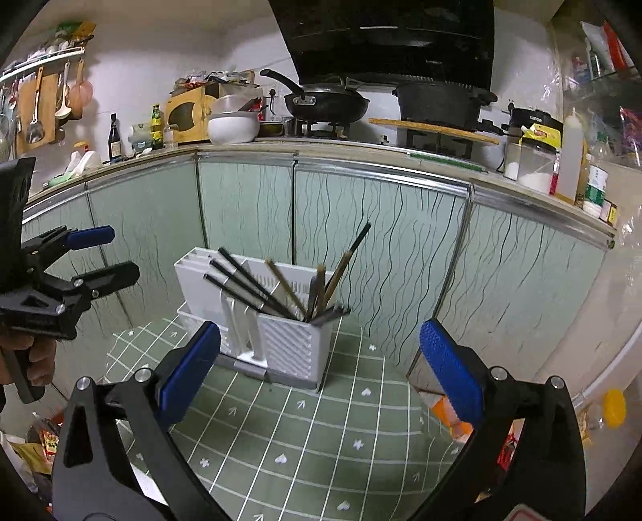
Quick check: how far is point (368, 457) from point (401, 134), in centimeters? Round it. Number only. 114
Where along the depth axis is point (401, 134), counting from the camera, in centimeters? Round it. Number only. 97
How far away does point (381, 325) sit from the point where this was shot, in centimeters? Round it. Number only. 71
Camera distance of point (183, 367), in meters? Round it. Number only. 0.07
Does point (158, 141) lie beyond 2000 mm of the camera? No.
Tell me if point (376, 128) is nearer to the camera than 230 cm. Yes.
